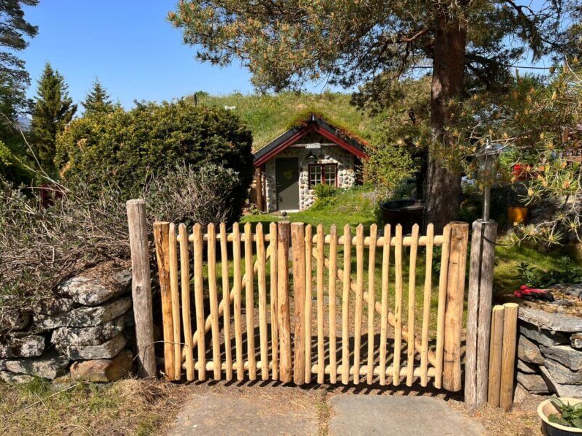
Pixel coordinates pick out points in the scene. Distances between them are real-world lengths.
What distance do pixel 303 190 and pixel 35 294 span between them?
1376 centimetres

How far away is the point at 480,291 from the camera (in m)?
3.26

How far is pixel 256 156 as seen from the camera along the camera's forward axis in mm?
15480

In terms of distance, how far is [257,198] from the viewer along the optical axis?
15880 mm

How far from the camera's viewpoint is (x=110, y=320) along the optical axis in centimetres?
343

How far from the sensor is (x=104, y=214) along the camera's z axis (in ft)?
13.8

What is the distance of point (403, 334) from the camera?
3.56 m

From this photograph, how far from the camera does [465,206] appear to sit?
10.3 m

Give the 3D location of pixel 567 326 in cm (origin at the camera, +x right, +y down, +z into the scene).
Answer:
(201, 79, 299)

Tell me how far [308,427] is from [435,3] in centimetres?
468

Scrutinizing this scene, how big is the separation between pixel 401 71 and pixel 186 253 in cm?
644

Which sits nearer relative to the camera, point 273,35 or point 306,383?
point 306,383

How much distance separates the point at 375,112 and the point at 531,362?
750 cm

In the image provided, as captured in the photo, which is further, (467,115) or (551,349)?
(467,115)

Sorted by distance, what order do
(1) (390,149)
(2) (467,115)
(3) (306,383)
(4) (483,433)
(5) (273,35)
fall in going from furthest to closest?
(1) (390,149) > (5) (273,35) > (2) (467,115) > (3) (306,383) > (4) (483,433)

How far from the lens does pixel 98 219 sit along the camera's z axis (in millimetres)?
4078

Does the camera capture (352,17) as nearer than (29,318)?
No

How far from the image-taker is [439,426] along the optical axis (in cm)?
316

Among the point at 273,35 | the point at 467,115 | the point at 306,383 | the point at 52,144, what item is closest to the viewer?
the point at 306,383

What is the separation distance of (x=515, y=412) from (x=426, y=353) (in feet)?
2.69

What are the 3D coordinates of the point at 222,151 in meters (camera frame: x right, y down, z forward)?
(-1.18, -1.15, 7.09)

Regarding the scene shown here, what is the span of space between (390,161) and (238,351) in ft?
37.2

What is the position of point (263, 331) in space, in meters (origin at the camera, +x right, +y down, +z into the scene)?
(-0.24, 0.99, 3.60)
